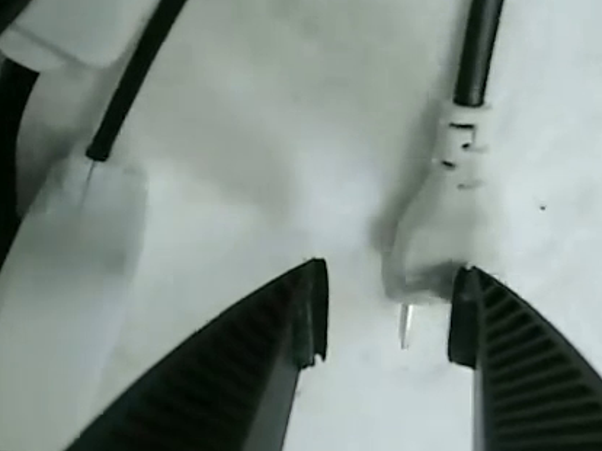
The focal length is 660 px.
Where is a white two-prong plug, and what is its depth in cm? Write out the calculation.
Position in the image: (438, 234)
Endpoints: (406, 210), (480, 240)
Size in the image = sqrt((480 - 406)**2 + (240 - 210)**2) = 80 px
Real size ~ 1.6 cm
Distance from the camera = focal length * real size / size in the image = 660 * 1.6 / 80 = 13.2 cm
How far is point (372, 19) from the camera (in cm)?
10.6
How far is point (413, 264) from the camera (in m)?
0.13
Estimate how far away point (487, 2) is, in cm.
10.2
